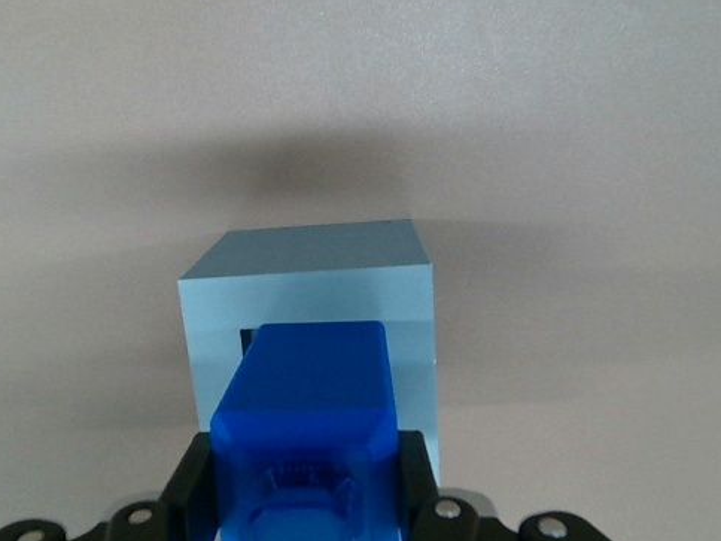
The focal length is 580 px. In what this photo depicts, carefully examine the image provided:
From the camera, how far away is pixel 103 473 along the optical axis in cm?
31.3

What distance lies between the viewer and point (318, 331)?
196mm

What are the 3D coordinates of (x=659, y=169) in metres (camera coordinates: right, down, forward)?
(0.140, -0.048, 0.269)

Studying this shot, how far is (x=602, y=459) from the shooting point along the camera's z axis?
31.1cm

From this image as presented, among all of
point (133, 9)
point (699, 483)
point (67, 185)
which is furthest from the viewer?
point (699, 483)

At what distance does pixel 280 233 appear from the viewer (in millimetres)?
263

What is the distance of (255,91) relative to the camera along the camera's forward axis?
0.258 metres

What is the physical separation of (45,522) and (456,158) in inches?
8.46

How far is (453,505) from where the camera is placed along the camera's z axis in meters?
0.108

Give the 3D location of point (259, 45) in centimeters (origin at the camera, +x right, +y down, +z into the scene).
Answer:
(-4.5, -10.1, 25.2)

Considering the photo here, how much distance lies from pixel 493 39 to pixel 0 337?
0.283m

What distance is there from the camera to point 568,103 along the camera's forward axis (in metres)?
0.260

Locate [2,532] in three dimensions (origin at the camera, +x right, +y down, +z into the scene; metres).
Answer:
(-0.063, 0.046, 0.101)

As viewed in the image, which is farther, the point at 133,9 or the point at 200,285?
the point at 133,9

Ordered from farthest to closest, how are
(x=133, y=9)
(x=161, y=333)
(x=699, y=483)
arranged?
(x=699, y=483)
(x=161, y=333)
(x=133, y=9)

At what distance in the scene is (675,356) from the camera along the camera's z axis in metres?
0.295

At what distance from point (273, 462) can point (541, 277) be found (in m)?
0.185

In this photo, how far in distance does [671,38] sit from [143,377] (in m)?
0.301

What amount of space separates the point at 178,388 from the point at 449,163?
179mm

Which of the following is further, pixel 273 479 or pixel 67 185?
pixel 67 185

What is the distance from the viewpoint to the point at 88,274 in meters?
0.282

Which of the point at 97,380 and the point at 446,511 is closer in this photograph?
the point at 446,511

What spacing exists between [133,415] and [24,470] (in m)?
0.072
